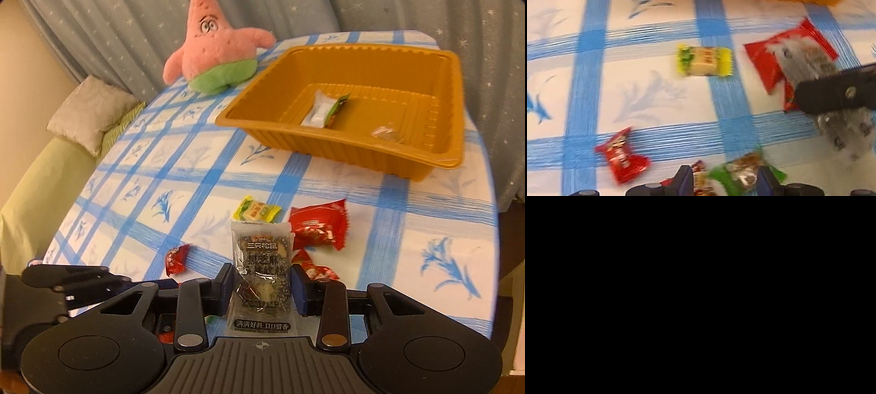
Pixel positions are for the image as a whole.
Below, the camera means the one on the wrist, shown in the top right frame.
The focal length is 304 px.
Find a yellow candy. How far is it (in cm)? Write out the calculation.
Location: (704, 61)
Edges: (675, 60), (732, 60)
Span in pixels = 732 - 675 = 57 px
True span: about 4.7 cm
Distance = focal length * true span / span in pixels = 304 * 4.7 / 57 = 25.1 cm
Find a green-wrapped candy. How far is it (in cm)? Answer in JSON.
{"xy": [739, 173], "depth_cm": 18.8}
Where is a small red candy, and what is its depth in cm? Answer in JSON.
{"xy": [621, 160], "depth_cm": 18.1}
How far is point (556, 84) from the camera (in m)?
0.23
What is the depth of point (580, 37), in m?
0.26
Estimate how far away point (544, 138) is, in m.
0.20
